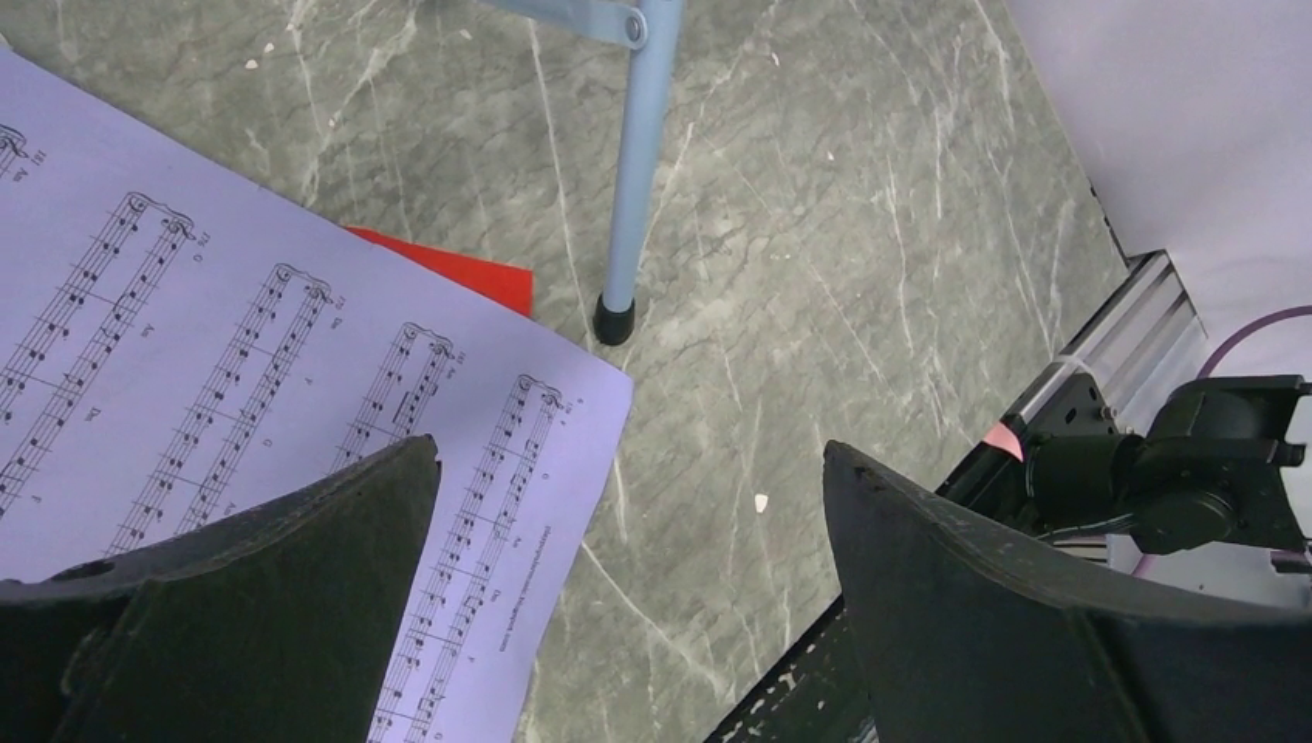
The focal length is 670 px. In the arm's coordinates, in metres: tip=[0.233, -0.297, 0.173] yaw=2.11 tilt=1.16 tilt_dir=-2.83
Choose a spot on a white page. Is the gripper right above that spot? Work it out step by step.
White page: at (243, 332)
Where the gripper would land: (468, 484)
Gap right in the image ≈ -0.088 m
Gap up in the image ≈ 0.054 m
Image right, in the arm's axes = (cos(yaw), sin(yaw)) = (cos(2.11), sin(2.11)) = (-0.513, 0.858)
Image up, in the arm's axes = (-sin(yaw), cos(yaw)) = (-0.858, -0.513)
Move = gap right × image right + gap up × image up = -0.088 × (-0.513, 0.858) + 0.054 × (-0.858, -0.513) = (-0.001, -0.103) m
New position = tip + move = (0.233, -0.297) + (-0.001, -0.103) = (0.232, -0.400) m
Length of the move = √((-0.001)² + (-0.103)²) = 0.103 m
Lined up (within 0.02 m)? 0.103 ≥ 0.02, so no
